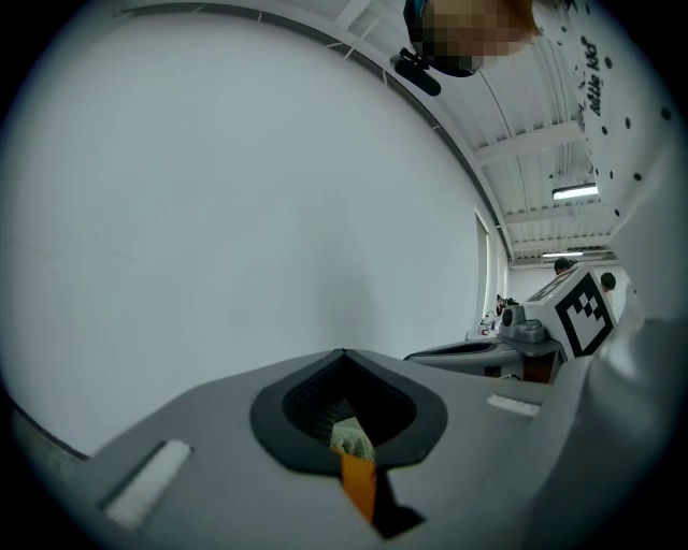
**I need to know: is the spot at pixel [346, 171] over 96 cm from the camera? (Y/N)**
N

**Give me the range from the camera to the spot at pixel [488, 275]. Answer in a sentence.**
The spot at pixel [488, 275] is at a depth of 244.3 cm.

**Tell me how far into the scene the spot at pixel [316, 266] sits, measured from the camera. Answer in a sentence.**
From the viewpoint of this photo, the spot at pixel [316, 266] is 52.8 cm away.

**What's the straight distance from the spot at pixel [488, 275] over to the spot at pixel [261, 364]? Answer in a sentence.**
Measured point to point, the spot at pixel [488, 275] and the spot at pixel [261, 364] are 358.7 cm apart.

**Depth reading at the spot at pixel [478, 161]? Answer in a sentence.**
The spot at pixel [478, 161] lies at roughly 135.0 cm from the camera.

**Which one is closer to the lens, the spot at pixel [261, 364] or the spot at pixel [400, 138], in this image? Answer in a sentence.**
When the spot at pixel [261, 364] and the spot at pixel [400, 138] are compared by distance to the camera, the closer is the spot at pixel [261, 364].

**Camera distance of the spot at pixel [372, 266]? Answer in a sentence.**
The scene depth at the spot at pixel [372, 266] is 66.1 cm.

**For the log: distance between the spot at pixel [478, 161] and the spot at pixel [346, 171]? Answer in a sentence.**
The straight-line distance between the spot at pixel [478, 161] and the spot at pixel [346, 171] is 195.8 cm.

